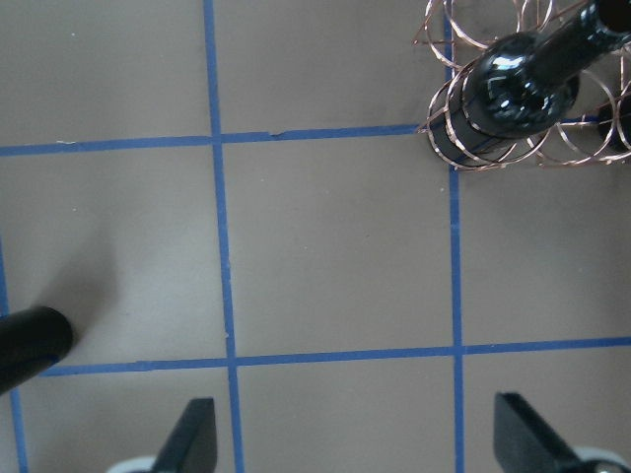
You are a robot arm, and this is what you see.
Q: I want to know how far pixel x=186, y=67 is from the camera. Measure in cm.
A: 46.4 cm
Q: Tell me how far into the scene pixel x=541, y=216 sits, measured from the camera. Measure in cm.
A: 48.0 cm
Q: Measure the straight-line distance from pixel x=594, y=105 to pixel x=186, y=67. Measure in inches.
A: 16.5 in
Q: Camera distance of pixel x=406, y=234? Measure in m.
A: 0.481 m
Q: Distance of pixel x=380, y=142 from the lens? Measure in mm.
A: 472 mm
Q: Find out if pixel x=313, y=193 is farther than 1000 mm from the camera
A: no
